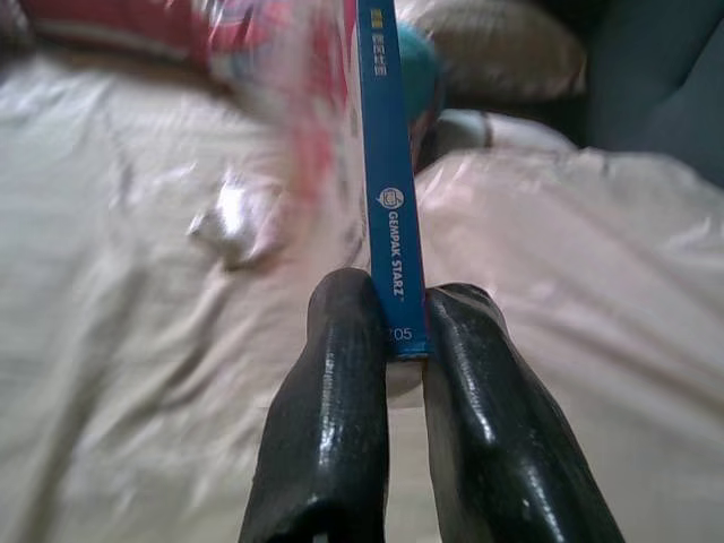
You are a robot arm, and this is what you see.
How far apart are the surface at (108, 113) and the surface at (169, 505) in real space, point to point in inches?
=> The direct distance between the surface at (108, 113) and the surface at (169, 505) works out to 24.9 in.
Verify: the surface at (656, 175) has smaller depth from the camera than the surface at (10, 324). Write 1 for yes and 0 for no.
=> 0
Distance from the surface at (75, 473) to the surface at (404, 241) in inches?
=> The real-world distance between the surface at (404, 241) and the surface at (75, 473) is approximately 15.4 in.
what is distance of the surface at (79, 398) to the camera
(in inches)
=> The distance from the camera to the surface at (79, 398) is 15.8 in.
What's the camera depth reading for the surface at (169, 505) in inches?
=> Seen from the camera, the surface at (169, 505) lies at a depth of 14.0 in.
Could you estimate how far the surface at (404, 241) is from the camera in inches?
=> The surface at (404, 241) appears at a camera distance of 3.8 in.
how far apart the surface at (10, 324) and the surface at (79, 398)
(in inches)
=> Measured point to point, the surface at (10, 324) and the surface at (79, 398) are 4.7 in apart.
